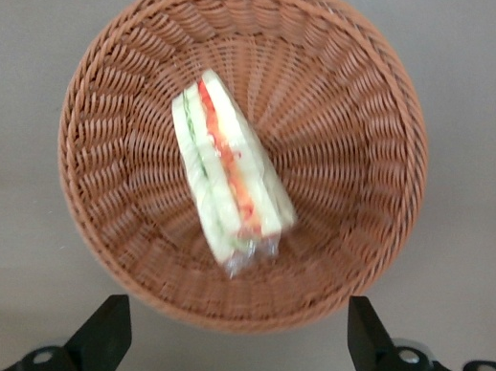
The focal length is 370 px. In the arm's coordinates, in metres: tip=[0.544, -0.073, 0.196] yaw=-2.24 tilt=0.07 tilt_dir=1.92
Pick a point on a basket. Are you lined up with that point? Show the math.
Basket: pixel (315, 77)
Where the gripper would land: (253, 243)
Offset right in the image ≈ 0.046 m
Offset up in the image ≈ 0.104 m
Image right, in the arm's axes = (cos(yaw), sin(yaw)) = (cos(-2.24), sin(-2.24)) = (-0.620, -0.784)
Image up, in the arm's axes = (-sin(yaw), cos(yaw)) = (0.784, -0.620)
Move = offset right × image right + offset up × image up = 0.046 × (-0.620, -0.784) + 0.104 × (0.784, -0.620) = (0.053, -0.101) m
Goal = tip + move = (0.544, -0.073) + (0.053, -0.101) = (0.597, -0.174) m
Distance to move = √(0.053² + (-0.101)²) = 0.114 m
Lined up (within 0.02 m)? 0.114 ≥ 0.02, so no
